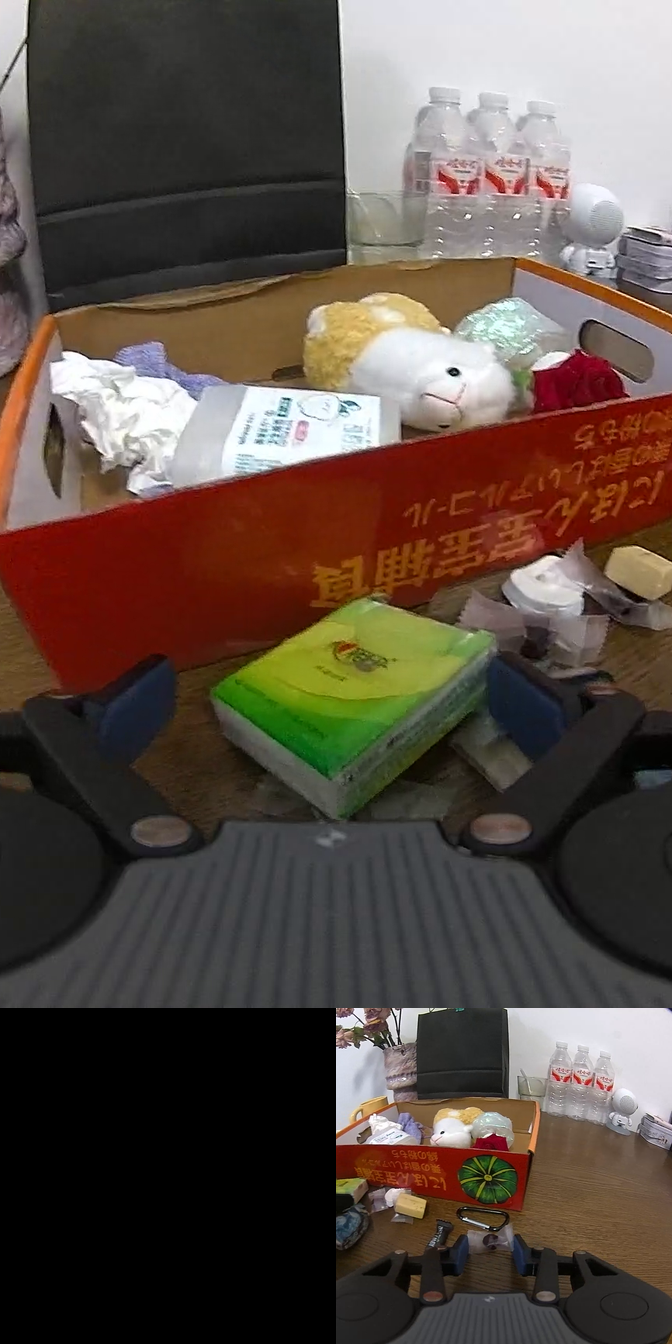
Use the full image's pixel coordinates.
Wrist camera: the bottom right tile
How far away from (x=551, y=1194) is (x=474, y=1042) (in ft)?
1.39

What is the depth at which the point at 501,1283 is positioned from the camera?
13.9cm

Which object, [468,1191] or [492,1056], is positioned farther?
[492,1056]

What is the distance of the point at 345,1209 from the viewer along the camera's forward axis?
0.541 ft

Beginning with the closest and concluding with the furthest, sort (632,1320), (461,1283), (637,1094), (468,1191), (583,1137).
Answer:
1. (632,1320)
2. (461,1283)
3. (468,1191)
4. (583,1137)
5. (637,1094)

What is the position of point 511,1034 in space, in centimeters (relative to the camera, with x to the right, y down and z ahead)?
(3.1, -42.8, 46.7)

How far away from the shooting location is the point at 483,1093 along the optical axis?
47.7 centimetres

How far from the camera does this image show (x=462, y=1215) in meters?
0.19

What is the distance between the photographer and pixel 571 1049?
0.45 metres

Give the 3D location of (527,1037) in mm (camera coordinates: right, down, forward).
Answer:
(76, -416, 463)

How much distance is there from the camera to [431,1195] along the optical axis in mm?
217

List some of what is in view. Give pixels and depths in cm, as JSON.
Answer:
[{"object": "small dark snack bar", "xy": [439, 1234], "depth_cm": 16.6}, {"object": "black carabiner clip", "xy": [483, 1218], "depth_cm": 19.7}, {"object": "red rose", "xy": [492, 1143], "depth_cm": 26.0}]

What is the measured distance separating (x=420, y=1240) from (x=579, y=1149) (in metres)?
0.32

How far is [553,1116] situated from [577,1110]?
8.0cm

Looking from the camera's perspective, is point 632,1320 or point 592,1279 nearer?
point 632,1320

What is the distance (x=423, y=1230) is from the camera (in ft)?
0.58

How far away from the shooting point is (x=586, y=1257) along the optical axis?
82mm

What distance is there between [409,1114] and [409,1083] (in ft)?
0.72
